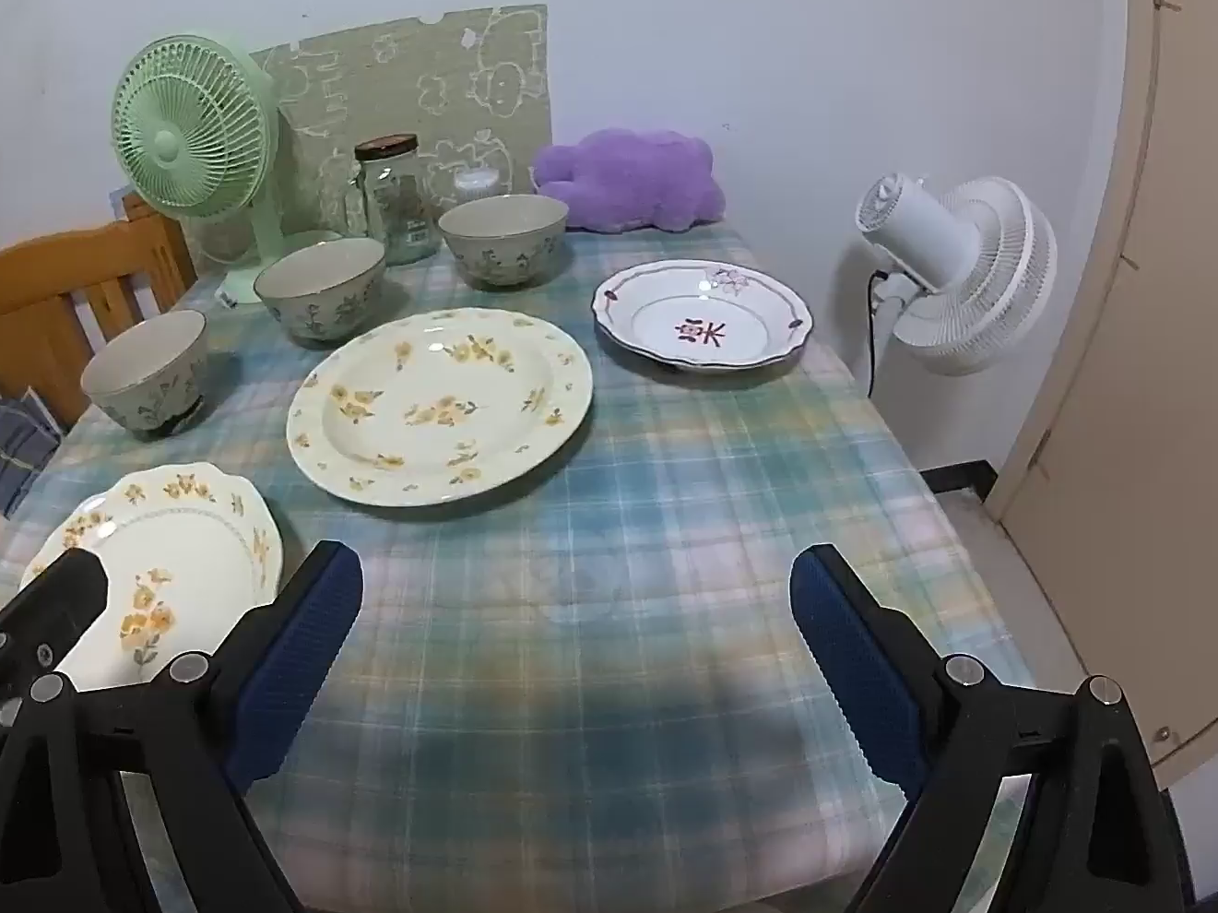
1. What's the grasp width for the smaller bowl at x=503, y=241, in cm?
10.3 centimetres, roughly.
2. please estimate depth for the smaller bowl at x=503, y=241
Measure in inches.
Maybe 18.8 inches.
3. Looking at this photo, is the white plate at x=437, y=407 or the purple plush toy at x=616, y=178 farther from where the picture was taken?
The purple plush toy is the farther one.
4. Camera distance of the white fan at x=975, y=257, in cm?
The white fan at x=975, y=257 sits about 56.4 centimetres away.
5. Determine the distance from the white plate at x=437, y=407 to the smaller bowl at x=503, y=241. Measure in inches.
That's roughly 6.7 inches.
